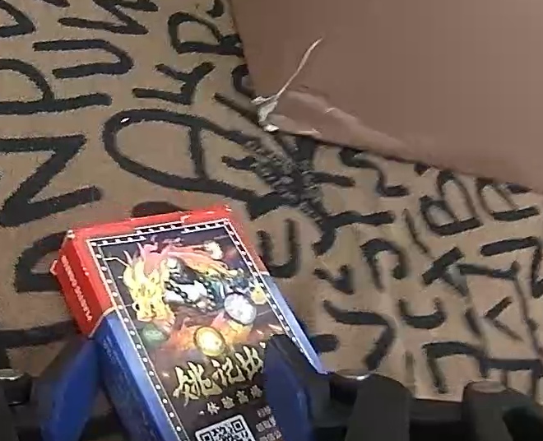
<question>Estimate how far from the lens pixel x=331, y=30 is. Use mm.</question>
<answer>roughly 220 mm</answer>
<question>Depth of pixel x=159, y=25 from the viewer? Use mm.</question>
<answer>roughly 267 mm</answer>
<question>Estimate the real-world distance between pixel x=501, y=436 and pixel x=536, y=275. Use mm.</question>
<answer>roughly 245 mm</answer>
<question>What is the direct line distance between pixel x=21, y=266 and pixel x=331, y=30? Use mm.</question>
<answer>roughly 138 mm</answer>
